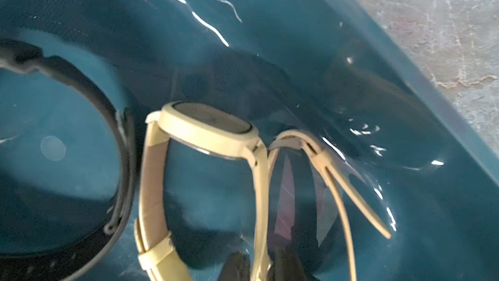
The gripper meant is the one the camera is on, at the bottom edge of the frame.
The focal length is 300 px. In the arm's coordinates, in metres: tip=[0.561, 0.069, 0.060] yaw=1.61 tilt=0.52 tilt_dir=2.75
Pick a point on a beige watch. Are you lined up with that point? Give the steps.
Beige watch: at (195, 124)
Spot straight below the gripper: (252, 253)
Error right in the picture ≈ -0.020 m
Error up in the picture ≈ 0.045 m
Picture right, in the arm's axes = (cos(yaw), sin(yaw)) = (cos(1.61), sin(1.61)) = (-0.039, 0.999)
Picture up, in the arm's axes = (-sin(yaw), cos(yaw)) = (-0.999, -0.039)
Move = error right * picture right + error up * picture up = -0.020 * (-0.039, 0.999) + 0.045 * (-0.999, -0.039) = (-0.044, -0.022) m
New position = tip + move = (0.561, 0.069) + (-0.044, -0.022) = (0.517, 0.047) m
Distance to move = sqrt((-0.044)^2 + (-0.022)^2) = 0.049 m
Lined up (within 0.02 m)? 0.049 >= 0.02, so no
